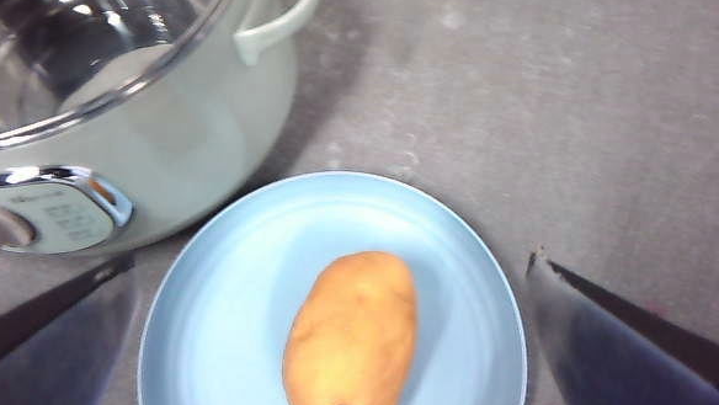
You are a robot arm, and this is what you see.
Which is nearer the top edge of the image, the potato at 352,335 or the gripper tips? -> the gripper tips
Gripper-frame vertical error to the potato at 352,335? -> down by 9.4 cm
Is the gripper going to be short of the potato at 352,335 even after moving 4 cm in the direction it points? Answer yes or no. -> yes
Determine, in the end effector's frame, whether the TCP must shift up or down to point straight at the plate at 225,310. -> down
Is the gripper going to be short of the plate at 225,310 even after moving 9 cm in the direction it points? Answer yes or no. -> yes
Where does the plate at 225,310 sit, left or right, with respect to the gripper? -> left
